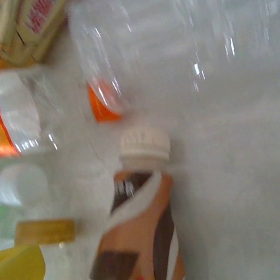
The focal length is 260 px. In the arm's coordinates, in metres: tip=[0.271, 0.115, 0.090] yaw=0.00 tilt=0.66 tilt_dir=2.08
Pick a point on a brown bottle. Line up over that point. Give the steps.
Brown bottle: at (138, 250)
Going straight down, the gripper lands at: (215, 225)
Offset right in the image ~ -0.032 m
Offset up in the image ~ -0.009 m
Image right, in the arm's axes = (cos(yaw), sin(yaw)) = (cos(0.00), sin(0.00)) = (1.000, 0.000)
Image up, in the arm's axes = (-sin(yaw), cos(yaw)) = (0.000, 1.000)
Move = offset right * image right + offset up * image up = -0.032 * (1.000, 0.000) + (-0.009) * (0.000, 1.000) = (-0.032, -0.009) m
Goal = tip + move = (0.271, 0.115) + (-0.032, -0.009) = (0.239, 0.106) m
Distance to move = sqrt((-0.032)**2 + (-0.009)**2) = 0.033 m
Lined up to begin with (within 0.02 m)? 0.033 >= 0.02, so no
